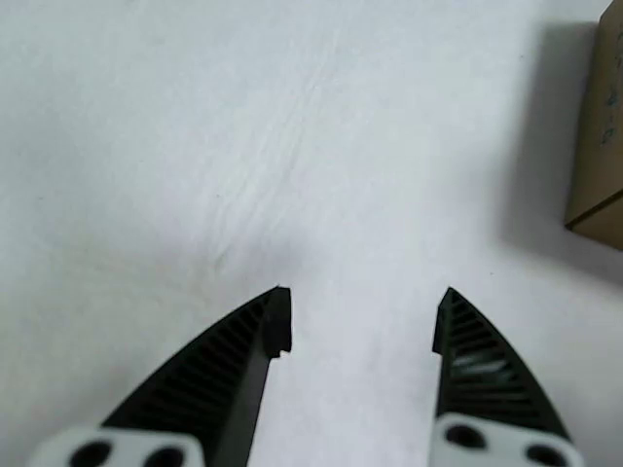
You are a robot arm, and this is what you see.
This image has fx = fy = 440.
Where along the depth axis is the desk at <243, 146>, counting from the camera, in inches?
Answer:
8.1 inches, roughly.
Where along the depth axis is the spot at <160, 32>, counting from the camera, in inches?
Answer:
8.9 inches, roughly.
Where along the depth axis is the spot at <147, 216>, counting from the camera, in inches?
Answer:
7.3 inches, roughly.
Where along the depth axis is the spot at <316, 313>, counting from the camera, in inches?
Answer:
7.0 inches, roughly.
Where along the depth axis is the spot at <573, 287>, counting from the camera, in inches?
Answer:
7.7 inches, roughly.
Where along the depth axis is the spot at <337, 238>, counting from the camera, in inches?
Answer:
7.6 inches, roughly.
